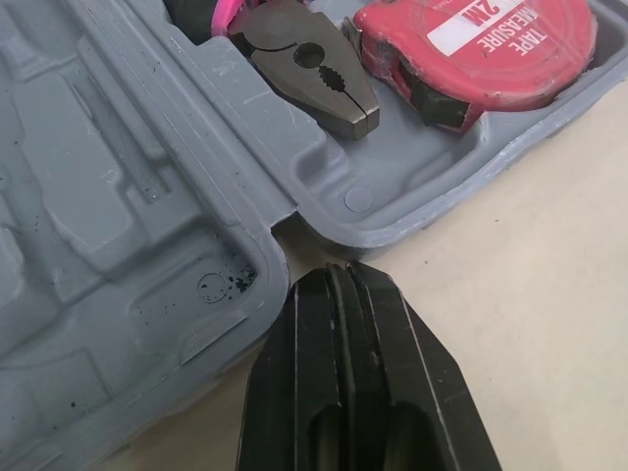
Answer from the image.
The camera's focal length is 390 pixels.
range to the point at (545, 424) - 95mm
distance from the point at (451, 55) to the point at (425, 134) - 22mm
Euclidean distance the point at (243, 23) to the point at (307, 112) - 38mm
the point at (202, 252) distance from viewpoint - 100mm
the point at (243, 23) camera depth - 119mm
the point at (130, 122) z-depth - 106mm
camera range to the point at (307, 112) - 110mm
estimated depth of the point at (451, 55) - 104mm
